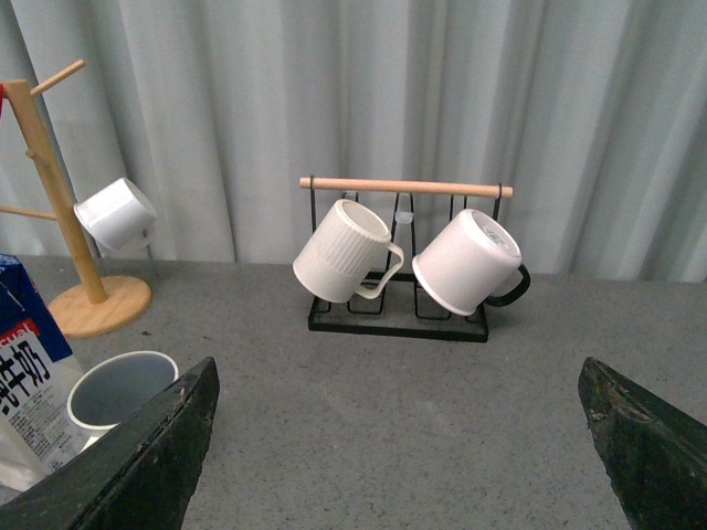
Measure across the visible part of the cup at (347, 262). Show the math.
Real span ≈ 11.4 cm
Edges: (322, 298), (379, 218)
Apparent span = √((379 - 322)² + (298 - 218)²) = 98 px
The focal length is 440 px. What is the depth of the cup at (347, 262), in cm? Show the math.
Distance = focal length × real span / apparent span = 440 × 11.4 / 98 = 51.2 cm
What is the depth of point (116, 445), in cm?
7.0
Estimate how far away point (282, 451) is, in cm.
40.7
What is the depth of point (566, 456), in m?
0.40
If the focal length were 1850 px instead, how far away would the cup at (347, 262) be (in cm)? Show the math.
Distance = focal length × real span / apparent span = 1850 × 11.4 / 98 = 215.2 cm
